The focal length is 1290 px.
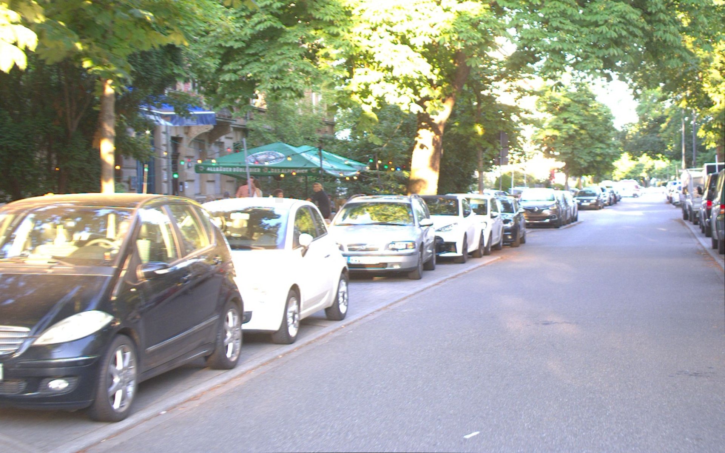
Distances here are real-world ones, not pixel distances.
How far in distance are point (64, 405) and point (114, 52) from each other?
6233 mm

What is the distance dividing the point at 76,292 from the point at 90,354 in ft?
1.67

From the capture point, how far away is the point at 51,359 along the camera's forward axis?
8707 mm

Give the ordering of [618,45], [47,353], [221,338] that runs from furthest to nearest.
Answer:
[618,45] → [221,338] → [47,353]

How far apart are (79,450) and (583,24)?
24.3 metres

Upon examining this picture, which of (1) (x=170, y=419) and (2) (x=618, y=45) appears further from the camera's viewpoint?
(2) (x=618, y=45)

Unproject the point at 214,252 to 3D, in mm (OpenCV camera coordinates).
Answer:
(-1236, 259, 10969)

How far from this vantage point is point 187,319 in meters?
10.2

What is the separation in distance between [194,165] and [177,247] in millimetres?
34939

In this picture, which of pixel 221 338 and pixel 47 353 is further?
pixel 221 338

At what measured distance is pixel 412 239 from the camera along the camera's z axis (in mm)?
21807

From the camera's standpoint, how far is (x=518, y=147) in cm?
4884

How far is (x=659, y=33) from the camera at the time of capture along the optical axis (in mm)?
33058

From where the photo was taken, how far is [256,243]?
44.7 ft

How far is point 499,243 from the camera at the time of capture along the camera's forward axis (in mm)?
31938

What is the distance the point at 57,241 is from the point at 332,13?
18.3 m

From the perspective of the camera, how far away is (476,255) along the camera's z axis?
28.2 meters

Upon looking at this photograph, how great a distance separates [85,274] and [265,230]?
4.67 metres

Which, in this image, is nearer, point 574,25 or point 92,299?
point 92,299

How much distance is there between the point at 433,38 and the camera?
28660 mm

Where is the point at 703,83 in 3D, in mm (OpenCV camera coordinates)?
(13862, -5564, 52176)

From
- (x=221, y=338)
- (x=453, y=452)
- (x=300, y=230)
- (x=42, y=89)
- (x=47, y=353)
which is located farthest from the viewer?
(x=42, y=89)

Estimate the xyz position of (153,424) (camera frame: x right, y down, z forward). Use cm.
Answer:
(-144, 139, 897)
